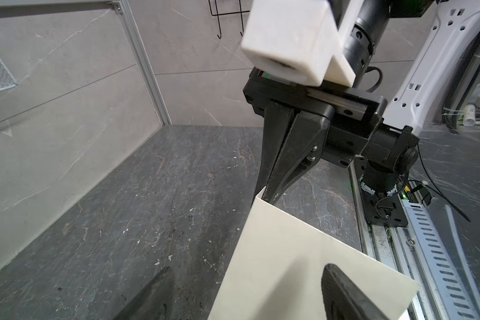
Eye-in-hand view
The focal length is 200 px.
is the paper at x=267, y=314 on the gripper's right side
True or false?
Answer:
True.
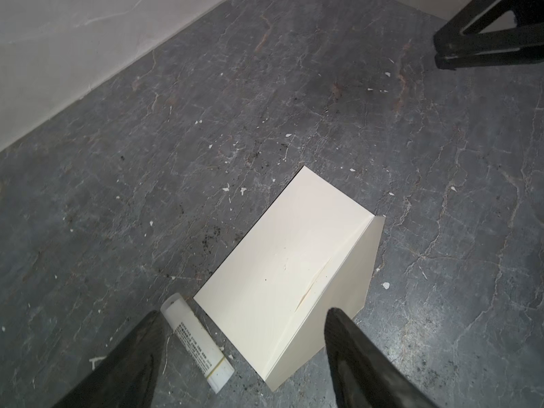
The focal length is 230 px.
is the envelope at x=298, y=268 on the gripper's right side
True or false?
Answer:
True.
